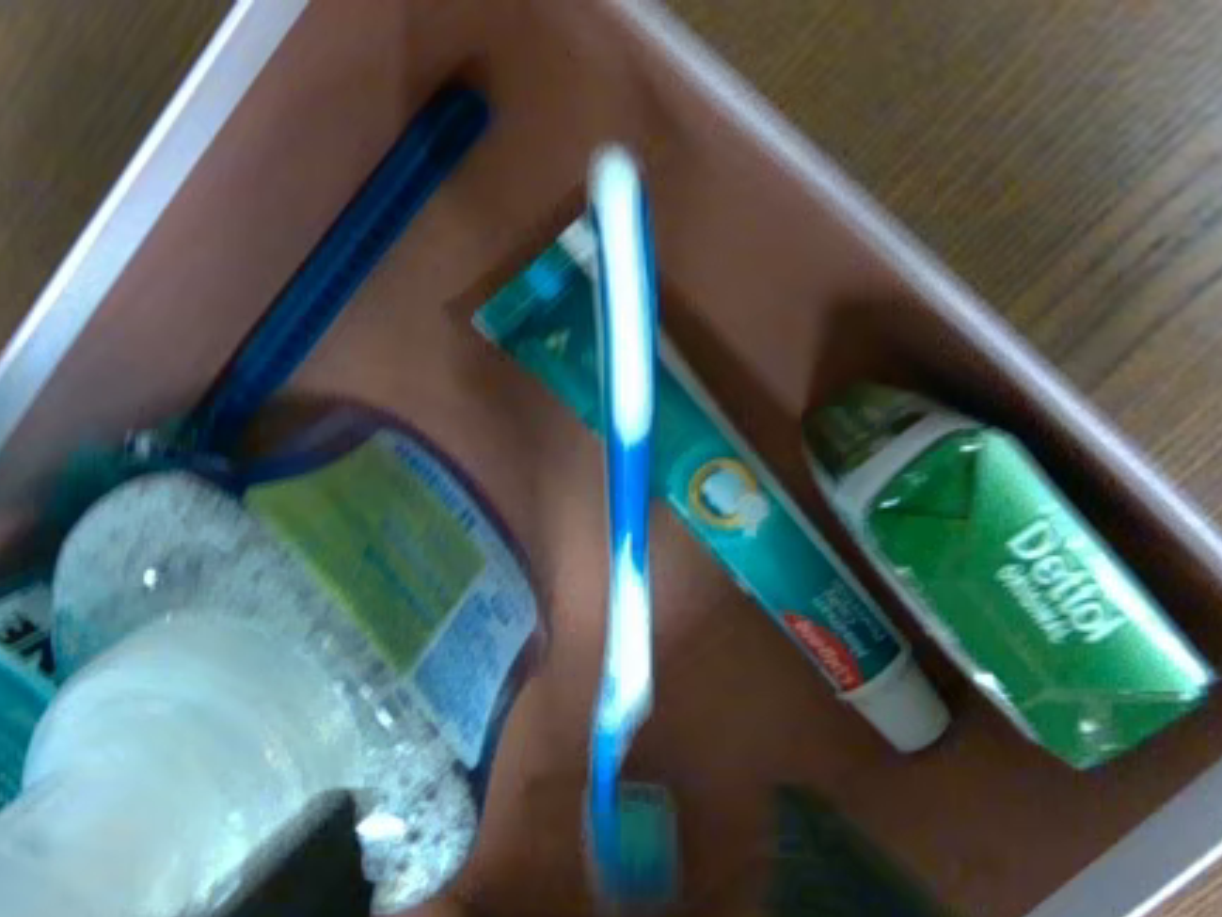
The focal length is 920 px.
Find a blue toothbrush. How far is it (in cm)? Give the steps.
Location: (627, 805)
Edges: (607, 148), (634, 906)
Span in the image = √((634 − 607)² + (906 − 148)²) = 758 px
Real span ≈ 19.9 cm
Distance from the camera = focal length × real span / span in the image = 920 × 19.9 / 758 = 24.2 cm
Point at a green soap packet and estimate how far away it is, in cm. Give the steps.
Location: (1062, 639)
Edges: (928, 624), (1068, 505)
Span in the image = √((1068 − 928)² + (624 − 505)²) = 184 px
Real span ≈ 2.6 cm
Distance from the camera = focal length × real span / span in the image = 920 × 2.6 / 184 = 13.0 cm
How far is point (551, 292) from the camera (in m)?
0.212
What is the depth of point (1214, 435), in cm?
21.0
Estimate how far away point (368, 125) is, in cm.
19.2
